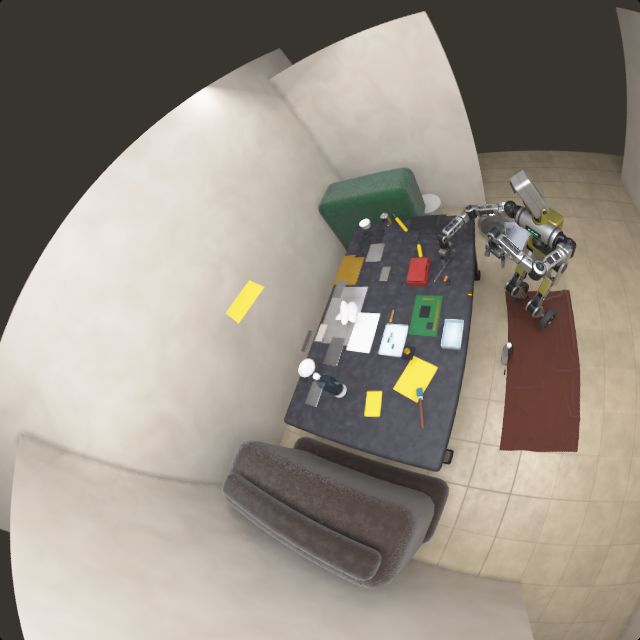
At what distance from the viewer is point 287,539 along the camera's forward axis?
107.2cm

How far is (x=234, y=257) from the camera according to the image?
2.084 metres

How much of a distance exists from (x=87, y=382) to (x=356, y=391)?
1725mm

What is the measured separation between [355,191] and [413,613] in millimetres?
3413

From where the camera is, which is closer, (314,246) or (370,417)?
(370,417)

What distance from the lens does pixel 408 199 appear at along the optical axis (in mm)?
2340

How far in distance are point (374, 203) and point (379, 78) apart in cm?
131.6

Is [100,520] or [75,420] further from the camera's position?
[75,420]

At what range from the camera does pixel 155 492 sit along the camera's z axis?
50.99 inches

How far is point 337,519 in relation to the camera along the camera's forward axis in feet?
3.680

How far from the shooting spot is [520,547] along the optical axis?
106.8 cm

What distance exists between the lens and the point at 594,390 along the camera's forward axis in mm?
1291

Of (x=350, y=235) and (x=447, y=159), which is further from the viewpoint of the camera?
(x=350, y=235)

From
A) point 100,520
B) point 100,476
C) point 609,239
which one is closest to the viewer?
point 100,520

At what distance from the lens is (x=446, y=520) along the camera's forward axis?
1.501 meters

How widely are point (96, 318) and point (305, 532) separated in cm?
167.3

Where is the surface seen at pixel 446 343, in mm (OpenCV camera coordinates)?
(761, 141, 1511)

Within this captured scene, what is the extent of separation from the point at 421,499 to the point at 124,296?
7.370 ft

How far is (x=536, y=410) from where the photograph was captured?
60.54 inches

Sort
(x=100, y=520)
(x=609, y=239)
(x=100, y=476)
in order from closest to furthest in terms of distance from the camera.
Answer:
(x=100, y=520) → (x=100, y=476) → (x=609, y=239)

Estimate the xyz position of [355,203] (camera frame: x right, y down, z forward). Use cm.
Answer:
(36.5, -119.7, 260.2)

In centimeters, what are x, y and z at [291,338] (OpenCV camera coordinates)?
(-28.3, 18.4, 268.5)

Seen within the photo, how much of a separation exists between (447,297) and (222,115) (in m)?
2.330
